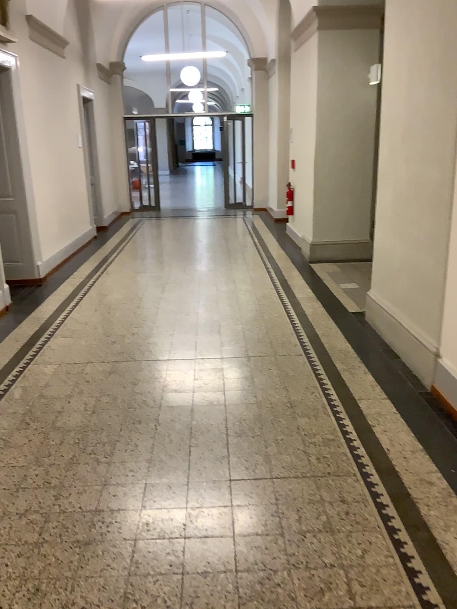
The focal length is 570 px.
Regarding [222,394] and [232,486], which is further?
[222,394]

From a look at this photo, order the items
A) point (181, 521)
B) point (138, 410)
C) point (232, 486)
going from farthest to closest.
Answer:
1. point (138, 410)
2. point (232, 486)
3. point (181, 521)

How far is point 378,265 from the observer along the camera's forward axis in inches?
186

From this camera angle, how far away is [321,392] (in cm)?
364

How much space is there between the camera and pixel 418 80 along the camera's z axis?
379 centimetres

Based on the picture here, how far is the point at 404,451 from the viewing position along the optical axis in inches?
115

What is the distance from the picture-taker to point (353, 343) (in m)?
4.40

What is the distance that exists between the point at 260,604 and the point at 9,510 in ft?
3.96

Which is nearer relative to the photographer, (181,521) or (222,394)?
(181,521)

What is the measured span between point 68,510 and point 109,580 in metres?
0.50

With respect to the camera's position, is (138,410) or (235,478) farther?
(138,410)

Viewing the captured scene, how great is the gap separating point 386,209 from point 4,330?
331 centimetres

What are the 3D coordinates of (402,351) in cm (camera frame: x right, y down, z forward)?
(125, 34, 413)

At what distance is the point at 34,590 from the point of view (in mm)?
2062

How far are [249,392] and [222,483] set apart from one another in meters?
1.04

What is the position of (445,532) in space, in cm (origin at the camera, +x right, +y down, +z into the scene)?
(87, 92, 231)

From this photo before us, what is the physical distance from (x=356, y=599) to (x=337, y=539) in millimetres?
312

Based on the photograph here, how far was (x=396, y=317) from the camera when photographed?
4.32m

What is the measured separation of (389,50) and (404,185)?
0.98m

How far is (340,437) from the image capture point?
309cm

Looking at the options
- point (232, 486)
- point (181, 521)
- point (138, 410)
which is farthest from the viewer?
point (138, 410)

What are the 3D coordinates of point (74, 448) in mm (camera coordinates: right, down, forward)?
(-817, 765, 3036)

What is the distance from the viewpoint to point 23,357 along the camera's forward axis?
4326 millimetres
